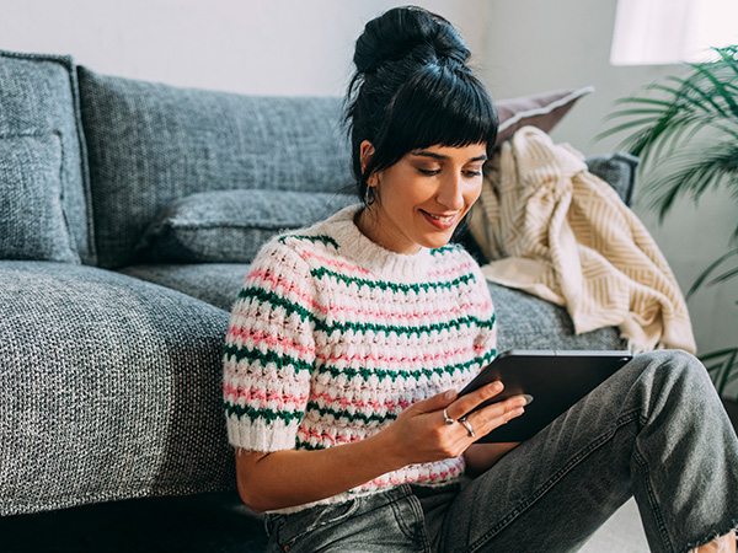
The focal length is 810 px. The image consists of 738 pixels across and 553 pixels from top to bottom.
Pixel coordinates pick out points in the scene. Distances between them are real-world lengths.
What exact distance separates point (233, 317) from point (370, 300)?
0.16 metres

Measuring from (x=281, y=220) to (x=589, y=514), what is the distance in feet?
3.08

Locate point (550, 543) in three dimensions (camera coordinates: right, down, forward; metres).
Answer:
(0.20, 0.30, 0.92)

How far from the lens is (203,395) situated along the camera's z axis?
1.01m

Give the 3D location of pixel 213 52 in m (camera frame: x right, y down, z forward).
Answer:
(-0.42, -0.61, 2.19)

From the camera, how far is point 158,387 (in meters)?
0.98

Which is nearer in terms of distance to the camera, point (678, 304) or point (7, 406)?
point (7, 406)

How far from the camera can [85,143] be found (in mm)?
1662

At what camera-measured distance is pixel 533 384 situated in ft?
2.90

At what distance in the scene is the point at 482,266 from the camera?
175 centimetres

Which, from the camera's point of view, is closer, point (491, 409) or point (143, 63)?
point (491, 409)

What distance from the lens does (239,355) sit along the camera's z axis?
2.80 ft

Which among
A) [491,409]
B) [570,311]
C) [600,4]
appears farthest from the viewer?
[600,4]

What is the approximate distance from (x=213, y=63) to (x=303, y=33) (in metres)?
0.31

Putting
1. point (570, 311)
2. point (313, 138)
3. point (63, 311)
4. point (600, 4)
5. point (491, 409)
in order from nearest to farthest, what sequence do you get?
point (491, 409), point (63, 311), point (570, 311), point (313, 138), point (600, 4)

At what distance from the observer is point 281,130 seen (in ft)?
6.17

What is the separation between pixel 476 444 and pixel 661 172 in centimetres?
165

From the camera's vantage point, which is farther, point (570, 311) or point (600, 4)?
point (600, 4)

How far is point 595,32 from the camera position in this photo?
2.61m

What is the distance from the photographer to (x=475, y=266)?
3.60 ft

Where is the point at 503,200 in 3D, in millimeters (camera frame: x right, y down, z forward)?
(286, -161, 1740)

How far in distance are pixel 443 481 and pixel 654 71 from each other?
1864mm

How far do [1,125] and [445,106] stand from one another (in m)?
0.97
